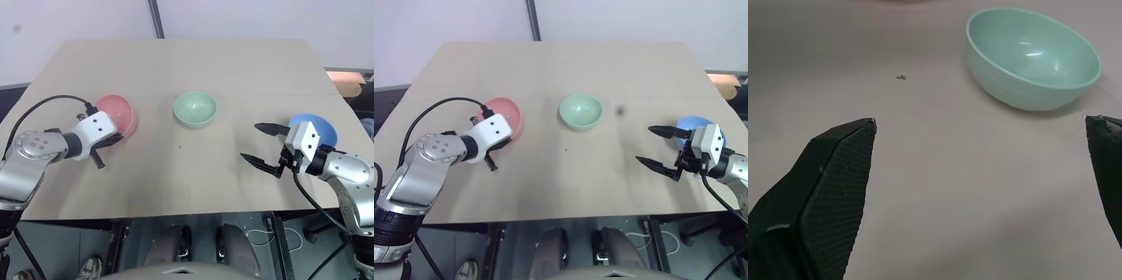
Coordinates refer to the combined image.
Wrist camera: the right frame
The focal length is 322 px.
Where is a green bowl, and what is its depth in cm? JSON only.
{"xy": [1032, 61], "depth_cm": 33.6}
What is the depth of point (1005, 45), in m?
0.327
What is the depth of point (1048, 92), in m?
0.250
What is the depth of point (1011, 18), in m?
0.326
